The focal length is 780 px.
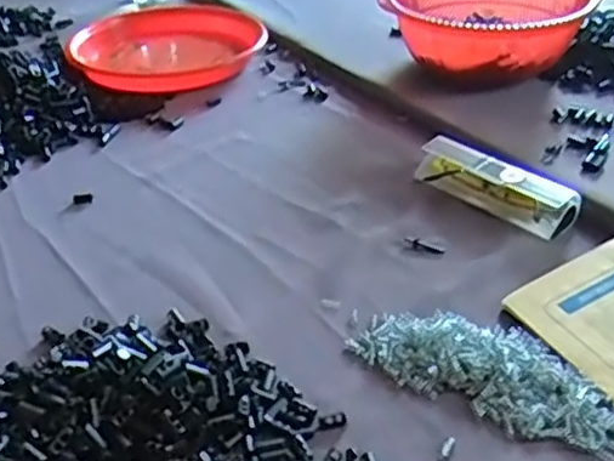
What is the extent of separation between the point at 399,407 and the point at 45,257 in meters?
0.349

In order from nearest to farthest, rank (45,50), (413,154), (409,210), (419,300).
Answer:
(419,300) < (409,210) < (413,154) < (45,50)

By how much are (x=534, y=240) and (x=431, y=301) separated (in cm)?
13.2

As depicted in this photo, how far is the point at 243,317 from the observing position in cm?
61.1

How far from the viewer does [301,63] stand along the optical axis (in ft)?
3.394

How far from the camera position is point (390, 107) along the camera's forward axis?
0.898 m

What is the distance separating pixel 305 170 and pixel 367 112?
0.142 m

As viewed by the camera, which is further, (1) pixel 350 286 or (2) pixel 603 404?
(1) pixel 350 286

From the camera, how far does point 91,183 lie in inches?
31.40

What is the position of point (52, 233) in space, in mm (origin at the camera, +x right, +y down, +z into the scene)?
(-235, 3, 716)

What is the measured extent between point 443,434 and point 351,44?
2.221 ft

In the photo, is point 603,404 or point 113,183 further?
point 113,183

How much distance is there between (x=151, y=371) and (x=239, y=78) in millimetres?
570

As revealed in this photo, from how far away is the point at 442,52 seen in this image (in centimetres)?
89.5

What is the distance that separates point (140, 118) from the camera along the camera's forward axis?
921mm

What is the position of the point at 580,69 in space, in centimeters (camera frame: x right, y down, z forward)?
(31.9, -18.7, 90.3)

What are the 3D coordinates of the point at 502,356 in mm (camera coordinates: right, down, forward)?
(136, 87, 539)

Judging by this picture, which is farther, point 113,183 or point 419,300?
point 113,183

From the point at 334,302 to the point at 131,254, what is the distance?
19.0 cm

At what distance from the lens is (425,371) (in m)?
0.541

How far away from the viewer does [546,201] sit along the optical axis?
68.2 cm

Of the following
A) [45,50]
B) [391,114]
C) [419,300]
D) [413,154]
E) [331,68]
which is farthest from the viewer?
[45,50]

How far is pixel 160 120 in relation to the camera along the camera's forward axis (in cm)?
91.4
